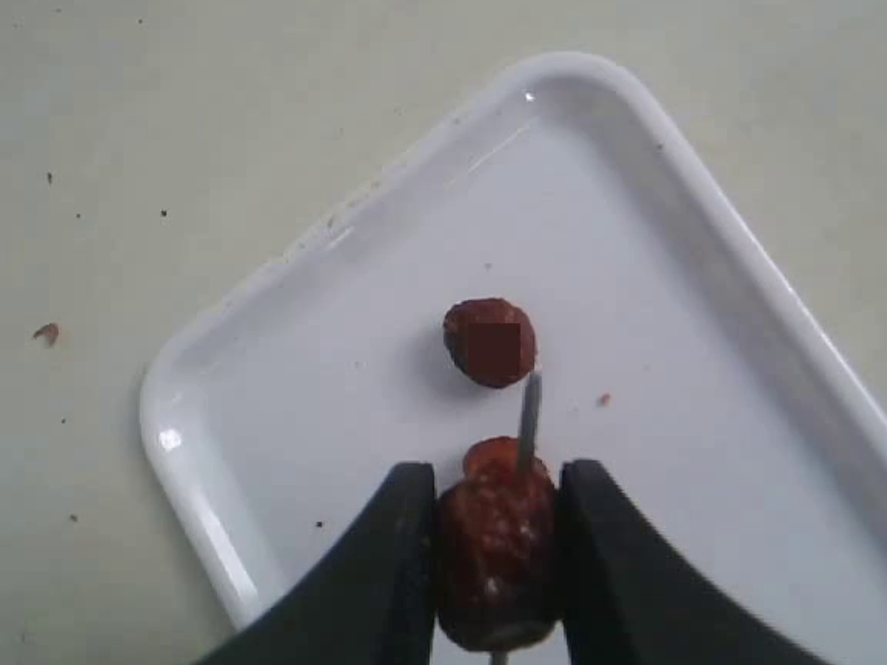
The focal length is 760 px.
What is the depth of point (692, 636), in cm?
7.1
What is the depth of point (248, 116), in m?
0.25
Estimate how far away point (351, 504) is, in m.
0.24
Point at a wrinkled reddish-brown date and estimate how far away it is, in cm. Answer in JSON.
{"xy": [498, 576], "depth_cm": 10.2}
